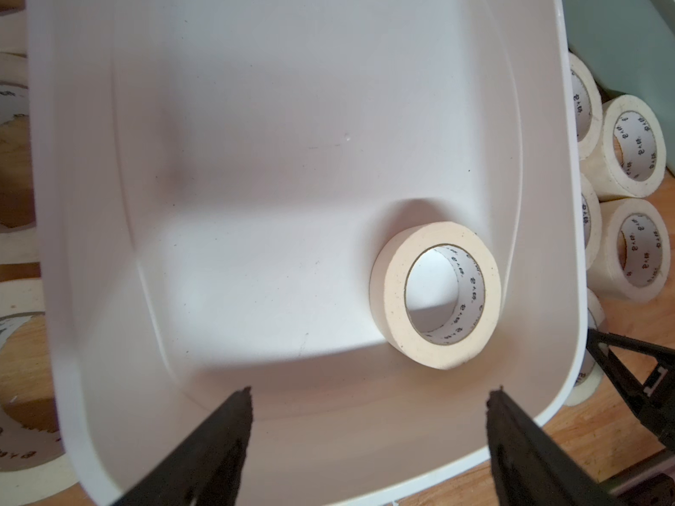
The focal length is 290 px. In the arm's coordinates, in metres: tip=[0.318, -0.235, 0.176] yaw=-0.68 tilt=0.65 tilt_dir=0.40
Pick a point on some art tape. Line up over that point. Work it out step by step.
Art tape: pixel (436, 295)
Spot straight below the gripper: (303, 323)
Offset right in the image: about 0.128 m
Offset up in the image: about 0.018 m
Image right, in the arm's axes = (cos(yaw), sin(yaw)) = (cos(-0.68), sin(-0.68)) = (0.778, -0.629)
Image up, in the arm's axes = (-sin(yaw), cos(yaw)) = (0.629, 0.778)
Move = offset right * image right + offset up * image up = 0.128 * (0.778, -0.629) + 0.018 * (0.629, 0.778) = (0.111, -0.067) m
Target = tip + move = (0.318, -0.235) + (0.111, -0.067) = (0.429, -0.302) m
Length of the move = sqrt(0.111^2 + (-0.067)^2) = 0.130 m
Already lined up (within 0.02 m)? 0.130 >= 0.02, so no
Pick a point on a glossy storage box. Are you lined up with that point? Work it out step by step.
Glossy storage box: pixel (261, 170)
Spot straight below the gripper: (303, 323)
Offset right in the image: about -0.035 m
Offset up in the image: about 0.117 m
Image right, in the arm's axes = (cos(yaw), sin(yaw)) = (cos(-0.68), sin(-0.68)) = (0.778, -0.629)
Image up, in the arm's axes = (-sin(yaw), cos(yaw)) = (0.629, 0.778)
Move = offset right * image right + offset up * image up = -0.035 * (0.778, -0.629) + 0.117 * (0.629, 0.778) = (0.046, 0.113) m
Target = tip + move = (0.318, -0.235) + (0.046, 0.113) = (0.364, -0.122) m
Length of the move = sqrt(0.046^2 + 0.113^2) = 0.122 m
Lined up (within 0.02 m)? 0.122 >= 0.02, so no
